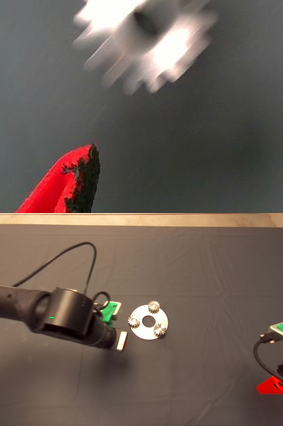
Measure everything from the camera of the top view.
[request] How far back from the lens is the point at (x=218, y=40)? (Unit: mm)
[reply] 169
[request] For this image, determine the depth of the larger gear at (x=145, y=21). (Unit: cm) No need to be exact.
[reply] 17
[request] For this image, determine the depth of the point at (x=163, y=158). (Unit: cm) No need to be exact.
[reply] 19
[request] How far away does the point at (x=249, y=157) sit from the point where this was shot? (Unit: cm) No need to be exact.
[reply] 19
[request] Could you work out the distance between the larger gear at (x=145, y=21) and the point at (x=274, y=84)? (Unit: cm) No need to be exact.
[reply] 7
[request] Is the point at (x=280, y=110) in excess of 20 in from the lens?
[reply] No
